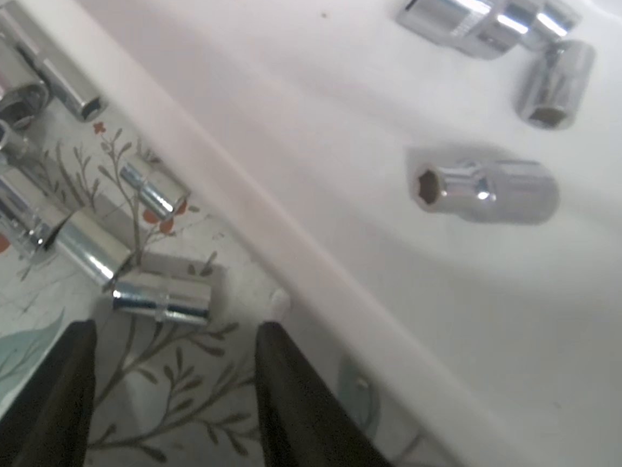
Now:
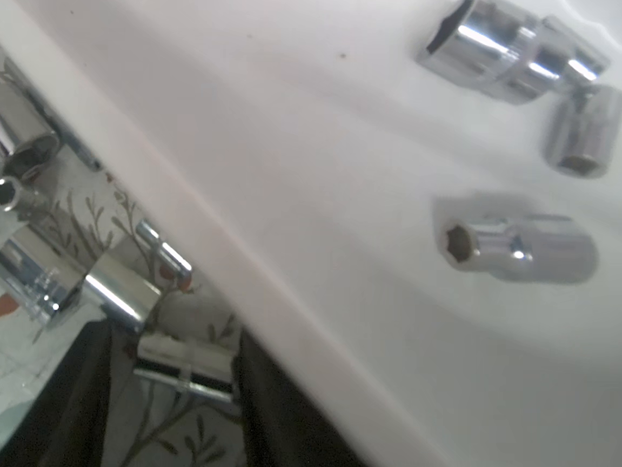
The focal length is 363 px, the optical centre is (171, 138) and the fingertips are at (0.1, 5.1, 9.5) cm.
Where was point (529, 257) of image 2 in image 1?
[493, 198]
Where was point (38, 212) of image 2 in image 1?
[28, 160]
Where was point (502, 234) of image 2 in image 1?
[469, 176]
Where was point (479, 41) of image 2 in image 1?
out of view
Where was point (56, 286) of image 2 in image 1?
[41, 223]
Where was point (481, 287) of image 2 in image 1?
[449, 229]
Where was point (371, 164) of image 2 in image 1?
[348, 117]
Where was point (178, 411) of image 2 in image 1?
[158, 344]
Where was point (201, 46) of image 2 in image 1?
[187, 6]
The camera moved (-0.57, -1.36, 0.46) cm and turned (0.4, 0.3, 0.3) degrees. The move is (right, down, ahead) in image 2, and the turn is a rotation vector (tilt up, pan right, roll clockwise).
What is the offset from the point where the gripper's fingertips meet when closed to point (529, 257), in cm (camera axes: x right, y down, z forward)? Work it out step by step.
Match in image 1: (493, 198)
Lens distortion: small
Corrected for the turn = (493, 198) rotated by (-0.4, -0.3, -0.3) degrees = (490, 199)
Shift in y = 199 − 257 = -58 px
Pixels from centre = 199 − 138 = 61 px
Depth = (focal length × move down − pixels from centre × move ahead) ÷ shift = (363 × (-1.36) − 61 × 0.46) ÷ (-58) = (-493.68 − 28.06) ÷ (-58) = -521.74 ÷ (-58) = 9.0 cm
Right of the camera ≈ 8.9 cm
Down from the camera ≈ 2.8 cm
From the fingertips = (right, down, depth) − fingertips = (8.9, 2.8, 9.0) − (0.1, 5.1, 9.5) = (8.8, -2.3, -0.5) cm
Between the fingers? no
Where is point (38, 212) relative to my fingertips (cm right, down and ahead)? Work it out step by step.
Match in image 1: (28, 160)
Lens distortion: small
Corrected for the turn = (28, 160) rotated by (-0.4, -0.3, -0.3) degrees = (26, 163)
Shift in y = 163 − 212 = -49 px
Pixels from centre = 163 − 138 = 25 px
Depth = (focal length × move down − pixels from centre × move ahead) ÷ shift = (363 × (-1.36) − 25 × 0.46) ÷ (-49) = (-493.68 − 11.5) ÷ (-49) = -505.18 ÷ (-49) = 10.3 cm
Right of the camera = (x − centre x) × depth ÷ focal length = (38 − 171) × 10.3 ÷ 363 = -3.8 cm
Down from the camera = (y − centre y) × depth ÷ focal length = (212 − 138) × 10.3 ÷ 363 = 2.1 cm
From the fingertips = (right, down, depth) − fingertips = (-3.8, 2.1, 10.3) − (0.1, 5.1, 9.5) = (-3.9, -3.0, 0.8) cm
Between the fingers? no
